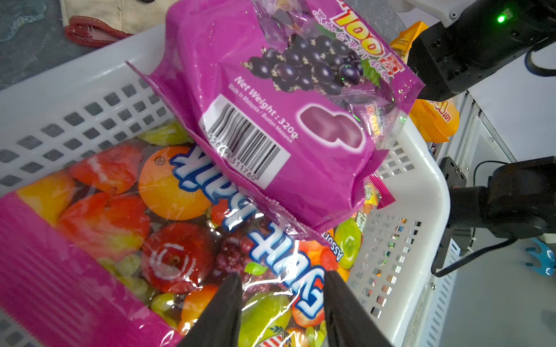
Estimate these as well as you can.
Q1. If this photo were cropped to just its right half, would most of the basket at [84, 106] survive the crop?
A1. No.

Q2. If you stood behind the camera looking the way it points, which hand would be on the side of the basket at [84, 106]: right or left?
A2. Left.

